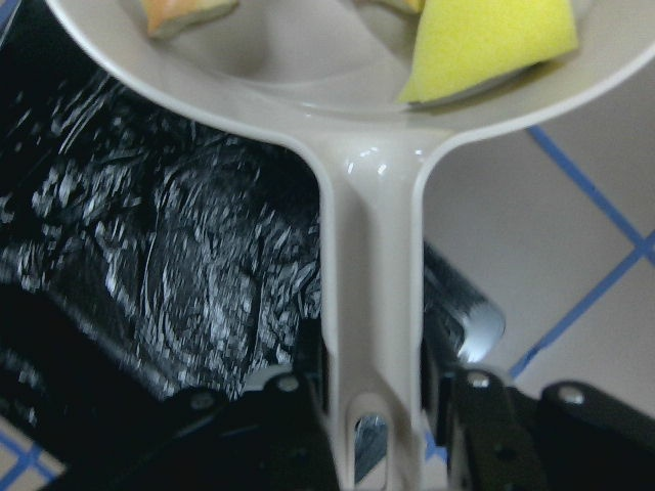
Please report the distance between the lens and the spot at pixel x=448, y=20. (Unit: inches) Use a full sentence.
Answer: The spot at pixel x=448, y=20 lies at roughly 6.8 in from the camera.
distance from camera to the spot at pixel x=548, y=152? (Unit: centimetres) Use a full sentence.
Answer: Seen from the camera, the spot at pixel x=548, y=152 lies at a depth of 38.2 cm.
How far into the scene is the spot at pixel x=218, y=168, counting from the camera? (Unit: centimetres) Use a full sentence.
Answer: The camera is separated from the spot at pixel x=218, y=168 by 34.4 cm.
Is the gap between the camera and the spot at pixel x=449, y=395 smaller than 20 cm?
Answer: yes
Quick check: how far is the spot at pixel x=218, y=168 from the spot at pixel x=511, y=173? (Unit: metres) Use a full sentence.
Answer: The direct distance between the spot at pixel x=218, y=168 and the spot at pixel x=511, y=173 works out to 0.230 m.
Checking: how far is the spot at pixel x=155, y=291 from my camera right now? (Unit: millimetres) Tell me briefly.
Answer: The depth of the spot at pixel x=155, y=291 is 346 mm.
